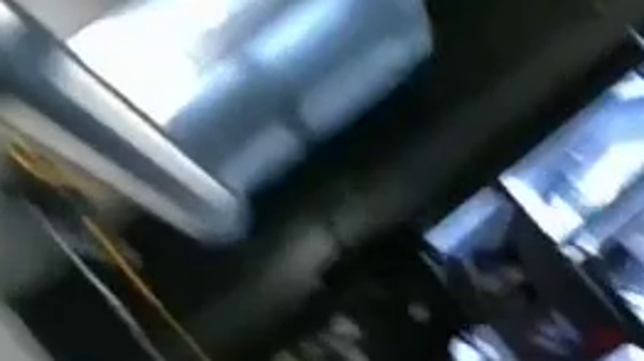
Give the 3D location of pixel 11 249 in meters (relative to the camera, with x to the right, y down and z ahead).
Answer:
(-1.120, 0.268, 3.244)

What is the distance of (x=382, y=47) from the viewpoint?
334.5 centimetres

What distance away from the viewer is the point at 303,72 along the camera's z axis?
127.70 inches

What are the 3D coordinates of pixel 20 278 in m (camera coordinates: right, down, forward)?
(-1.104, 0.383, 3.278)

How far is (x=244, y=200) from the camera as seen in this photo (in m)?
3.425

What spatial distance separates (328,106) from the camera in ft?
11.214

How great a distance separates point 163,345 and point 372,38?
1477 mm

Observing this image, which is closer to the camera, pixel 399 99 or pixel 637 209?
pixel 637 209

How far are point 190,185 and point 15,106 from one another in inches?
29.91

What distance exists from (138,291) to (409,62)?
1.446 m

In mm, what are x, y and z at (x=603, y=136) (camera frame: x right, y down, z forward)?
(1137, -190, 3130)

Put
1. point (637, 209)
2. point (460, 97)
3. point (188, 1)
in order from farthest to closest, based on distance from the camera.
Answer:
point (460, 97)
point (637, 209)
point (188, 1)

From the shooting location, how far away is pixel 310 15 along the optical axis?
10.109 feet

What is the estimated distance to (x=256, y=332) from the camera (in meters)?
3.278

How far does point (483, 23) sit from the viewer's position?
131.45 inches

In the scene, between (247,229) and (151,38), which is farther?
(247,229)

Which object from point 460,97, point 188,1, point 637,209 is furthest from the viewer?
point 460,97

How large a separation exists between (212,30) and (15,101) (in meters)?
0.859

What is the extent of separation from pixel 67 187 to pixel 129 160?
0.870m

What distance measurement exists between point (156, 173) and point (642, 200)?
1.819 meters

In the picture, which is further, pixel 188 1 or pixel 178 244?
pixel 178 244

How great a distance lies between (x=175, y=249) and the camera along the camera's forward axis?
3444mm

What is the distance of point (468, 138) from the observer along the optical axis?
3264mm
